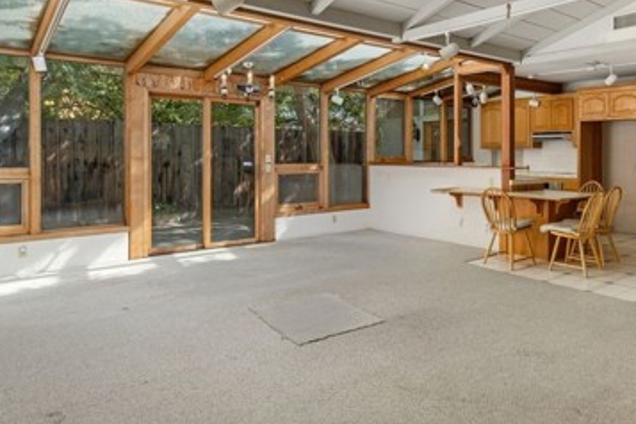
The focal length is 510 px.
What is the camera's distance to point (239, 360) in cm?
342

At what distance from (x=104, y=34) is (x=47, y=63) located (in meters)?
0.99

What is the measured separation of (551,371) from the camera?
294cm

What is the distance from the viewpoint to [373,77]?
7.74 metres

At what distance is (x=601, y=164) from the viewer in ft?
25.2

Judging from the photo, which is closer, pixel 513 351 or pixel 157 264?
pixel 513 351

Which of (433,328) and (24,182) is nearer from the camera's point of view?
(433,328)

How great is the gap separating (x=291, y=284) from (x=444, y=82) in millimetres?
4443

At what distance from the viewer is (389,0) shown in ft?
15.3

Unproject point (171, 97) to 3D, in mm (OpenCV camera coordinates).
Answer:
(-1793, -1488, 6757)

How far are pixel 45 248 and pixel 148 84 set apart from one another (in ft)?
6.99

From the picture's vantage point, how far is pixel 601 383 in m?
2.74

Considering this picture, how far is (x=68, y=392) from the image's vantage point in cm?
315

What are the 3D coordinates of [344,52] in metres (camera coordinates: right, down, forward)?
(0.36, -2.03, 6.34)

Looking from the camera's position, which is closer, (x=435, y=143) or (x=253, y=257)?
(x=253, y=257)

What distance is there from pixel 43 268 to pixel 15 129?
1.51 metres

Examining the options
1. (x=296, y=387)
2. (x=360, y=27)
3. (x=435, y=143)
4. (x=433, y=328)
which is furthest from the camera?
(x=435, y=143)

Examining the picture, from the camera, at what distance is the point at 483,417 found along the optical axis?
2.52 meters

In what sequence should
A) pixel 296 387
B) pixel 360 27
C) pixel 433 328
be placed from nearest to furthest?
pixel 296 387 → pixel 433 328 → pixel 360 27

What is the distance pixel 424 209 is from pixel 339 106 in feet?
7.14

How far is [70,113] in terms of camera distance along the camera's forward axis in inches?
248

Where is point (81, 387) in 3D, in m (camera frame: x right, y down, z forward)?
(-1.26, 0.93, 3.21)

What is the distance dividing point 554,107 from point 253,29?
5.05m
